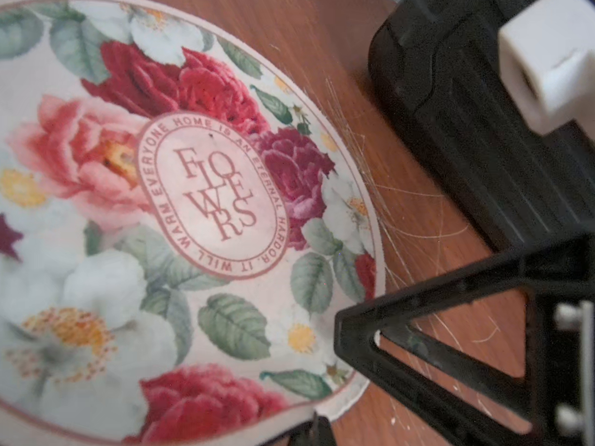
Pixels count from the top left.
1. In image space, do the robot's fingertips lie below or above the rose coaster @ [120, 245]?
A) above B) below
B
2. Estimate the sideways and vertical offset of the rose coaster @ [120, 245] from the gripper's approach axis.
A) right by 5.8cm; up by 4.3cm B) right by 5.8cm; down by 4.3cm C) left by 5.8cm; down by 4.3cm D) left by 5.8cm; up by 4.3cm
D
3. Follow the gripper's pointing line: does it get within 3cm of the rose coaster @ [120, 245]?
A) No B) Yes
A
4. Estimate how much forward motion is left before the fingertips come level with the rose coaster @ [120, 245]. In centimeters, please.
2.4cm.
